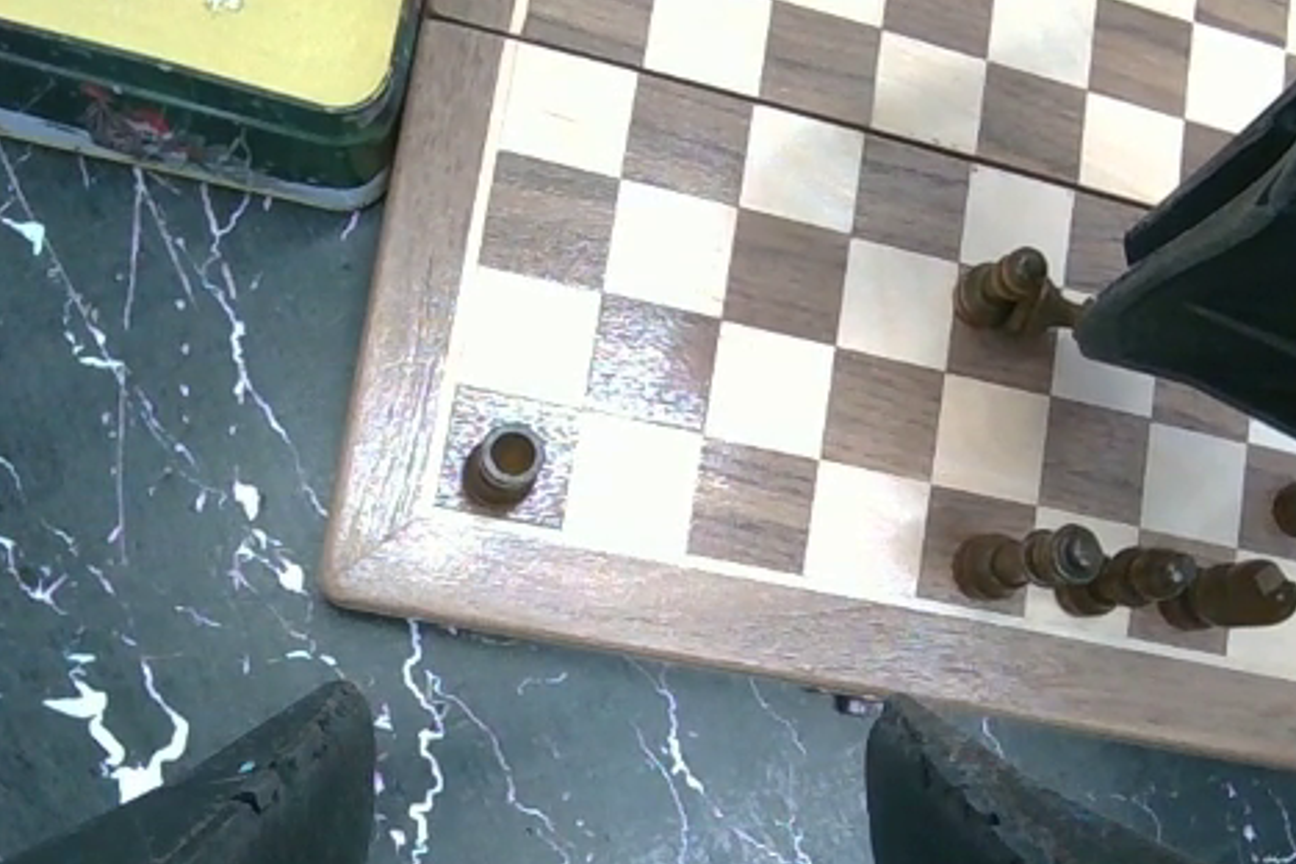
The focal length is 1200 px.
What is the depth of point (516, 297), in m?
0.29
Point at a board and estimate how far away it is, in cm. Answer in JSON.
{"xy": [668, 250], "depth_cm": 29.7}
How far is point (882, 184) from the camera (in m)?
0.31
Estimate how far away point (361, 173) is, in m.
0.29
